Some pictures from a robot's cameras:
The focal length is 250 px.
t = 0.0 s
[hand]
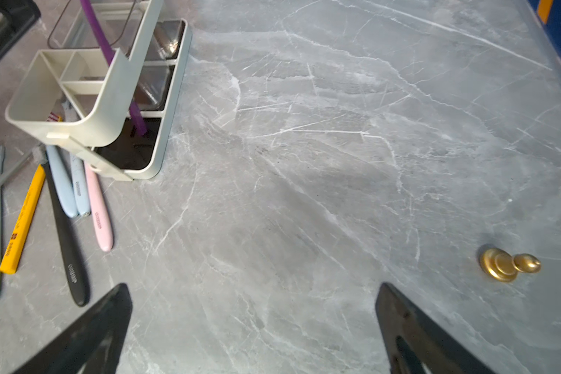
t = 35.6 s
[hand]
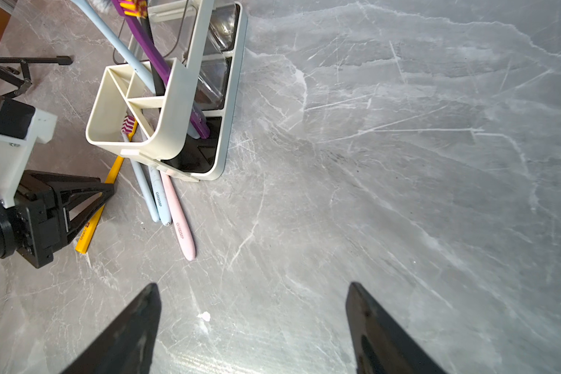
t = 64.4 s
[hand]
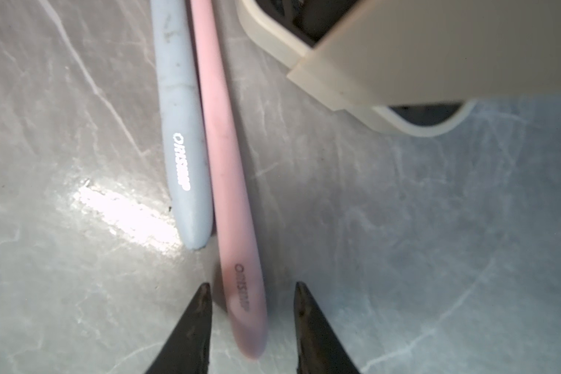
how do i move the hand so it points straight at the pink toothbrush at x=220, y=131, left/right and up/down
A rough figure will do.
12mm to the left / 56mm up
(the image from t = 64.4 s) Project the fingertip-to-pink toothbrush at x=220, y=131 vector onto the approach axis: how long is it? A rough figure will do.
19mm
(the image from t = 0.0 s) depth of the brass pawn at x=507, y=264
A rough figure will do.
206mm
